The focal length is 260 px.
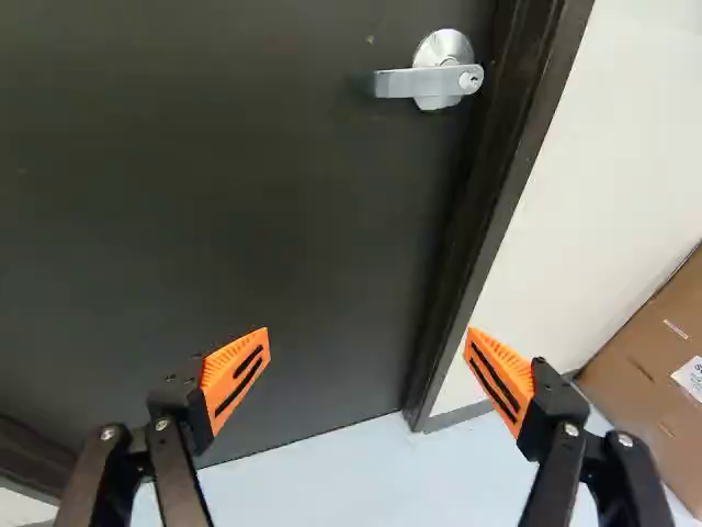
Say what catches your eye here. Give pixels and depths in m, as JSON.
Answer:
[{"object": "big black door", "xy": [196, 197], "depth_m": 0.346}, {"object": "silver door handle", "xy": [433, 79], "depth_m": 0.272}]

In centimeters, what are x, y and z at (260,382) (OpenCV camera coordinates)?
(-24.2, 26.0, 63.6)

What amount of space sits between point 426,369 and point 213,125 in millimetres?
693

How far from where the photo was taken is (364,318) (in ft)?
1.956

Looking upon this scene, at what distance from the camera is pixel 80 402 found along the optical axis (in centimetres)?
52.1

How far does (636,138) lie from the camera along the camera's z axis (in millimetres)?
387

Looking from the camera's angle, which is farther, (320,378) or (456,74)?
(320,378)

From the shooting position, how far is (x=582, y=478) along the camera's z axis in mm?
105

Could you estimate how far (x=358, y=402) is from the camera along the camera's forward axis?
846 mm

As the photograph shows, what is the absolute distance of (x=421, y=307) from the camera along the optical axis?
2.061 ft

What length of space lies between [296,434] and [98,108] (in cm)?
92.8

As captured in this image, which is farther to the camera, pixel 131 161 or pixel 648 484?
pixel 131 161

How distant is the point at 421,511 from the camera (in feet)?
2.484

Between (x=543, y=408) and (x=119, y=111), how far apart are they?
0.439 m

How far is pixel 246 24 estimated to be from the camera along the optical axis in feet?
0.845

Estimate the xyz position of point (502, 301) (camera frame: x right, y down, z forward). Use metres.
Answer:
(0.312, 0.057, 0.575)

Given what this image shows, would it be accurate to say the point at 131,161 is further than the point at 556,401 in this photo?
Yes

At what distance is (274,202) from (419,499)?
92.3cm
